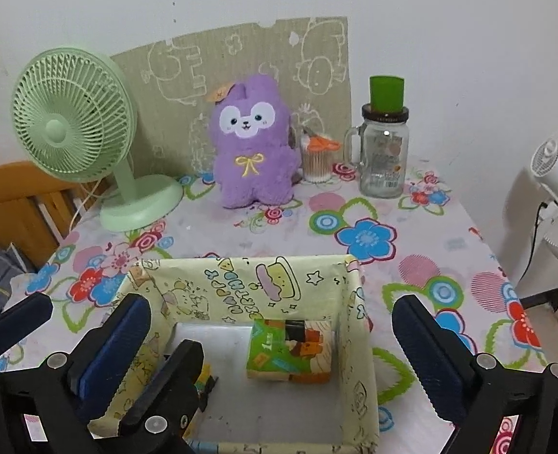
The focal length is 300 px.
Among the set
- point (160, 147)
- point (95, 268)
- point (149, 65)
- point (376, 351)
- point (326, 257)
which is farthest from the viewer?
point (160, 147)

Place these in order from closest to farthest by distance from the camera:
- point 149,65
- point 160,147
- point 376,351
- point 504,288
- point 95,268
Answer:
1. point 376,351
2. point 504,288
3. point 95,268
4. point 149,65
5. point 160,147

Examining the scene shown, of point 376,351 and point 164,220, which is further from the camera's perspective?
point 164,220

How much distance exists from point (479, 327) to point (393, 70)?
44.0 centimetres

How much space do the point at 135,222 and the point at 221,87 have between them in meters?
0.28

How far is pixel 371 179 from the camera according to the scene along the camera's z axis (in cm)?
43.5

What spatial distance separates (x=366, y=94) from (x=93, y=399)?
0.56 meters

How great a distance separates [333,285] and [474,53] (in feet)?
1.75

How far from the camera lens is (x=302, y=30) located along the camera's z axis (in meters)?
0.42

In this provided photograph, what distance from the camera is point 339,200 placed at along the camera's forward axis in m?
0.46

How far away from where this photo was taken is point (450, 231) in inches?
14.62

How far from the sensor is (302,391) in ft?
0.75

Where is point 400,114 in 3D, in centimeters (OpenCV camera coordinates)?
(17.2, -15.6, 37.2)

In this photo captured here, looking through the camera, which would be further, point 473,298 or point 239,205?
point 239,205

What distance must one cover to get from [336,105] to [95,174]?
42.8cm

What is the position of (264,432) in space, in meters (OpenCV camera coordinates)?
(-0.011, 0.168, 0.202)

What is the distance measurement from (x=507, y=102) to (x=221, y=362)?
700 mm

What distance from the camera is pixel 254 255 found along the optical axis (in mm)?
385

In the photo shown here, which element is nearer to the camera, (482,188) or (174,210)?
(174,210)

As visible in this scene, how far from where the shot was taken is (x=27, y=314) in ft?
0.39

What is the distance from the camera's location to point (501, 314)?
25.4 centimetres

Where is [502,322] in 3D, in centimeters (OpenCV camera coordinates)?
(24.4, 10.7, 24.6)

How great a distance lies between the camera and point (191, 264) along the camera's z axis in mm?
241
